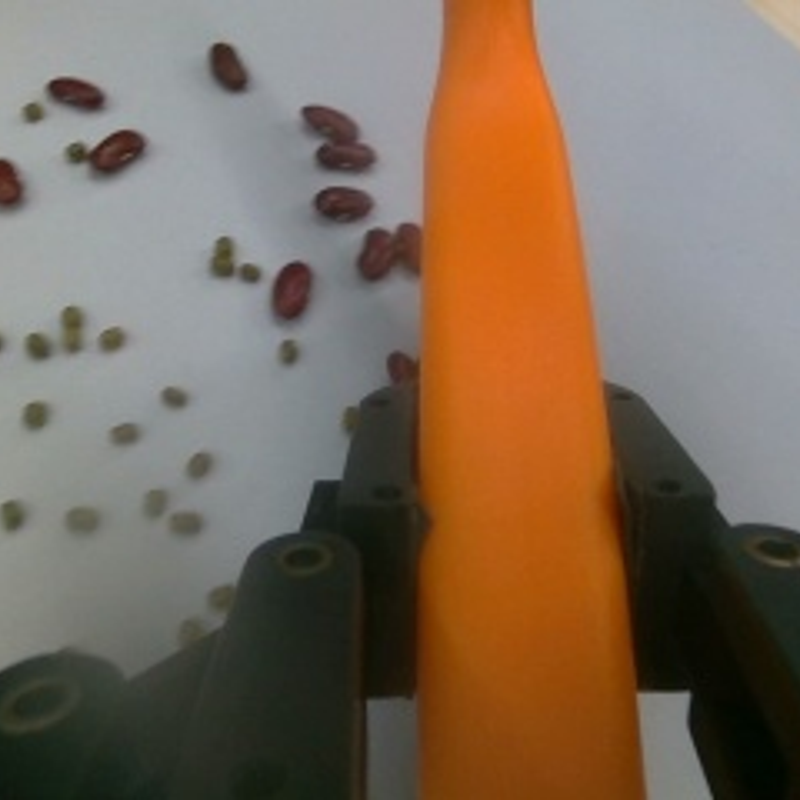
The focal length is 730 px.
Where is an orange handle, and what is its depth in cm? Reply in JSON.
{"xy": [525, 678], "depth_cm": 7.0}
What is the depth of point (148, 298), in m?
0.163
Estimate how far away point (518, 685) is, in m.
0.070
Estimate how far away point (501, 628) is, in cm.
7.3
